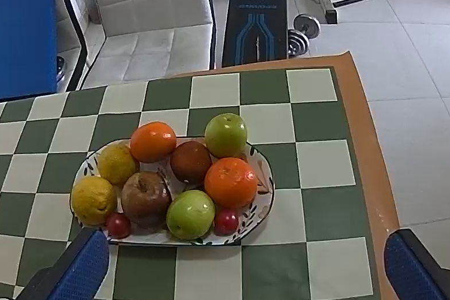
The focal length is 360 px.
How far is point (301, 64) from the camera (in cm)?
59.4
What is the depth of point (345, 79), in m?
0.565
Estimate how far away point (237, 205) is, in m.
0.409
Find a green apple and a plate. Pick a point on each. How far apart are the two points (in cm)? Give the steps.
Green apple: at (191, 213), depth ≈ 38.0 cm
Plate: at (252, 213), depth ≈ 42.1 cm
Difference in the image plane ≈ 6.8 cm
Depth difference = 42.1 - 38.0 = 4.1 cm
Total distance = √(difference in the image plane² + depth difference²) = √(6.8² + 4.1²) = 7.9 cm
